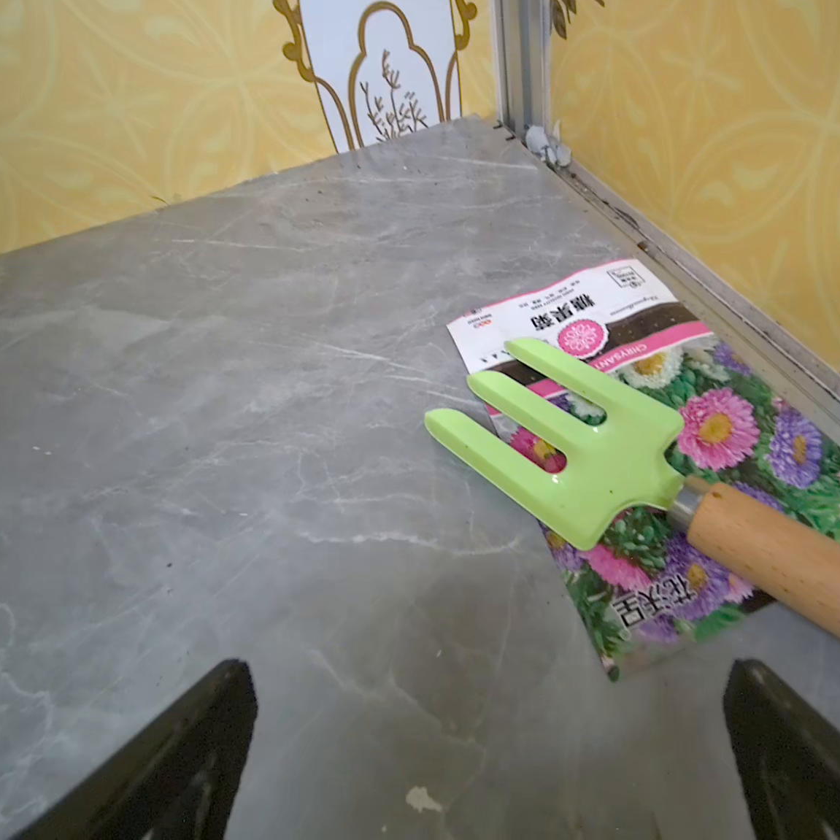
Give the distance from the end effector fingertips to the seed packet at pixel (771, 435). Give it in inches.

Roughly 6.4 in

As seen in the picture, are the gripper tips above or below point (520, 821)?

Above

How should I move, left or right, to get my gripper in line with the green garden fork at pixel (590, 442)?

Right

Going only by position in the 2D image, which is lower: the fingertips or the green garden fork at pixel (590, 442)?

The fingertips

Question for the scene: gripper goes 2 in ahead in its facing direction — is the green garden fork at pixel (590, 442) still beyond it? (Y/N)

Y

